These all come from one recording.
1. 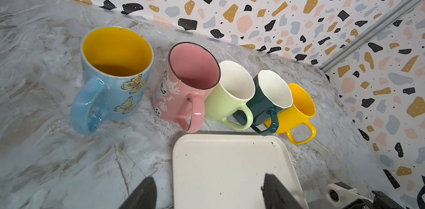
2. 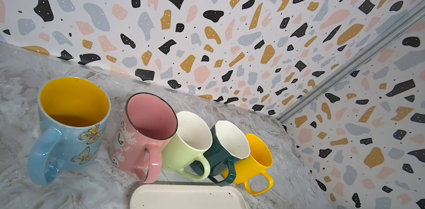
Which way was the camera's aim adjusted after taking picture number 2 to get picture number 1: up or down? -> Down.
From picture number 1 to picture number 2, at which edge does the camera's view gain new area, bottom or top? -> Top.
